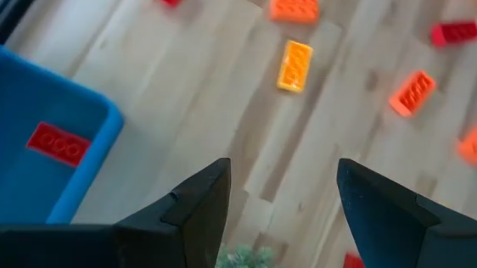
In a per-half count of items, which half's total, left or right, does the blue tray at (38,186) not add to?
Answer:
right
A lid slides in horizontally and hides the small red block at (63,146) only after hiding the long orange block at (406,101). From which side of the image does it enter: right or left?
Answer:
right
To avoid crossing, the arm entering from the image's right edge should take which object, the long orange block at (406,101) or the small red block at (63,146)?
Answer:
the long orange block
